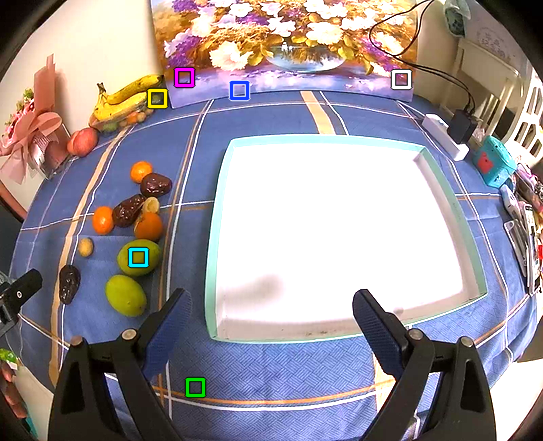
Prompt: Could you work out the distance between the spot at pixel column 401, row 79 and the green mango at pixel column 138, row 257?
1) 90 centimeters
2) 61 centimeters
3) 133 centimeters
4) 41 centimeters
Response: 2)

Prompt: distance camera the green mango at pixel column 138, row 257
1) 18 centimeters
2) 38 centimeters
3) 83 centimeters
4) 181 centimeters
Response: 1)

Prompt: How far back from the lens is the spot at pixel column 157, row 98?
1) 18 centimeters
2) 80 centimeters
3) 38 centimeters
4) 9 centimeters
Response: 3)

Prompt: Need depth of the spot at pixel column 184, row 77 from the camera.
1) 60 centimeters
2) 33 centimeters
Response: 2)

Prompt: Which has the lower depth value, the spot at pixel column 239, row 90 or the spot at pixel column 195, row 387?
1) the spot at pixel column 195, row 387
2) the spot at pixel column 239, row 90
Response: 1)

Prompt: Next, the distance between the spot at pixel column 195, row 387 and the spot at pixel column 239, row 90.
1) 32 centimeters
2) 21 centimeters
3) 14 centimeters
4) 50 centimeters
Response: 4)

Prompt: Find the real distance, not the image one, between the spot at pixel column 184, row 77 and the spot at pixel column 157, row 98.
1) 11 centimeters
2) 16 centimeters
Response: 1)

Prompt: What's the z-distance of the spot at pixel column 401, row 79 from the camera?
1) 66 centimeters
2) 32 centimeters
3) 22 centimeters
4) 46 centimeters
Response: 2)

